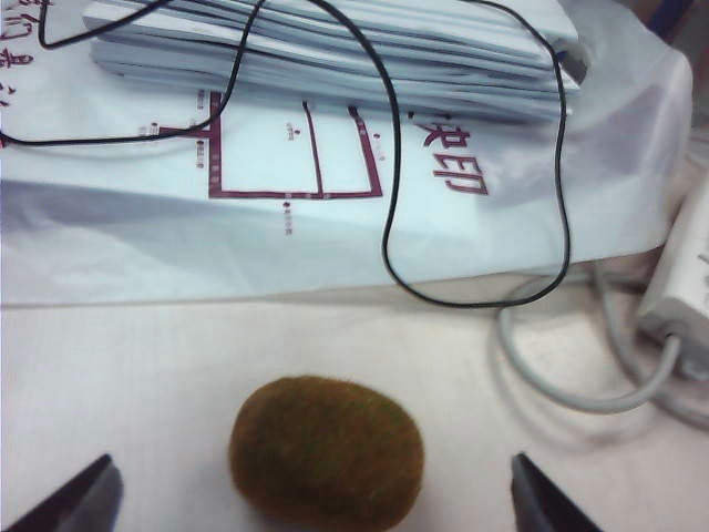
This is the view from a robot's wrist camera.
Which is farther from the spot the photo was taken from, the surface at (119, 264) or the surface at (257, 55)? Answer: The surface at (257, 55)
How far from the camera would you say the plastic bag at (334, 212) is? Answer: About 27.2 centimetres
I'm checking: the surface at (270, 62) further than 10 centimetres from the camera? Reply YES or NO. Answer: YES
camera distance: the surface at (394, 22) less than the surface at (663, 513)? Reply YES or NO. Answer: NO
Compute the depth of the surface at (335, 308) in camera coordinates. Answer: About 26.4 centimetres
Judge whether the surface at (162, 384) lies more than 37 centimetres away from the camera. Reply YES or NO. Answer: NO
